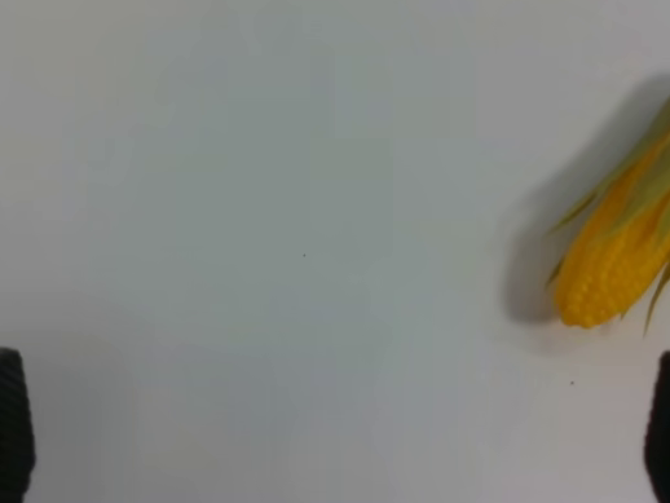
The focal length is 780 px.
> With 57cm more along my pointing direction, would I still be short of the corn cob seen at (642, 233)?
No.
> What's the sideways correction so the jaws line up with the corn cob seen at (642, 233)?
Right: 15.3cm.
